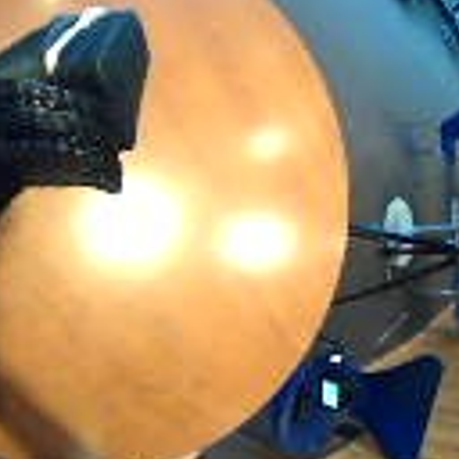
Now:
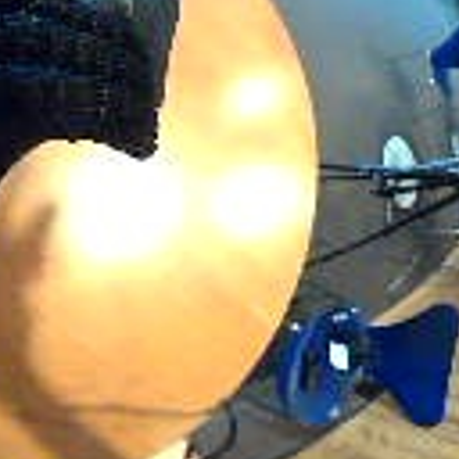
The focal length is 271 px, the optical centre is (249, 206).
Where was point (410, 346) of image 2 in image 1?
[391, 393]
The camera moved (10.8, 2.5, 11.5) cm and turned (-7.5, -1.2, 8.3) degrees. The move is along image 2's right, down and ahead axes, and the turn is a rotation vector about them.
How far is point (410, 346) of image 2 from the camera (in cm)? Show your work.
Match in image 1: (391, 393)
Lens distortion: too large to triangulate
Depth by eye ~ 75.4 cm
